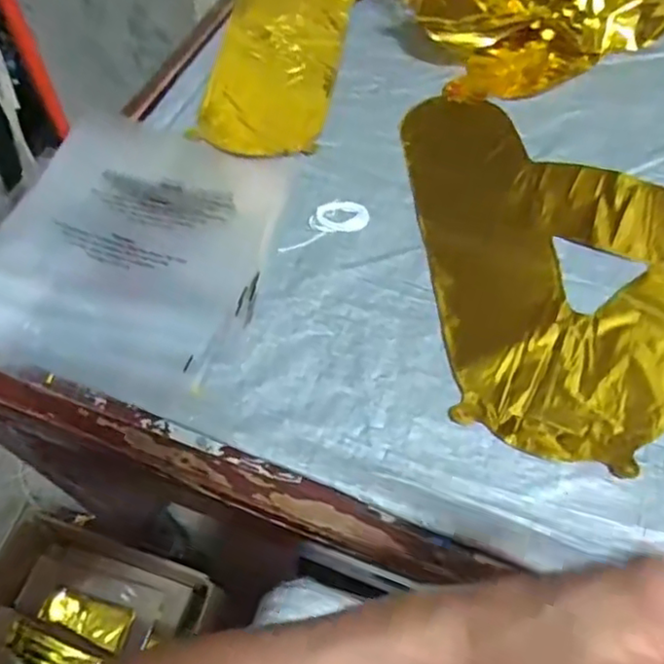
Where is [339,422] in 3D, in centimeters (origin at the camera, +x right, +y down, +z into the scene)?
(0.5, 6.1, 42.7)

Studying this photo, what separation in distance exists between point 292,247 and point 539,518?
10.79 inches

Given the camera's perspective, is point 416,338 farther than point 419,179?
No

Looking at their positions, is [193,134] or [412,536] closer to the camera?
[412,536]

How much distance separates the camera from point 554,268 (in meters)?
0.50

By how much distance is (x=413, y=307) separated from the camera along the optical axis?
1.585ft

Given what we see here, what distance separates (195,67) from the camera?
0.64 metres

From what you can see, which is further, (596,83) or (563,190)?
(596,83)

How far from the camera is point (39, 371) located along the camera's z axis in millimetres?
446

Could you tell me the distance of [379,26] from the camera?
0.69 meters

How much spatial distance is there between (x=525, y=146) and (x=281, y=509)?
0.39 meters

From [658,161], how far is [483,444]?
33.1 centimetres

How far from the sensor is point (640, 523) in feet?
1.27

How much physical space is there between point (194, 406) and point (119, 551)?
0.45m

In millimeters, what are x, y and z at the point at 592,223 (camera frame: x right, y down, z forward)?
(216, -90, 522)

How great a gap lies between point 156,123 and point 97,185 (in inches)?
3.96

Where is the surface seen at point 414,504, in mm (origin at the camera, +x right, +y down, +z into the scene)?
(52, 109, 395)

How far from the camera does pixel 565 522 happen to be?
0.39 metres

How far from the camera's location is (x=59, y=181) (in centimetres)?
52.9

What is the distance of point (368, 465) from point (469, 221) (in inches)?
9.04

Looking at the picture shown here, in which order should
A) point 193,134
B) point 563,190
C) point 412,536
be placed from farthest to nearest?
point 193,134
point 563,190
point 412,536

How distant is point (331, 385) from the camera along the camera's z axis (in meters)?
0.44

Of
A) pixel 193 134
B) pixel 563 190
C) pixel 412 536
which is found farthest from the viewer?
pixel 193 134
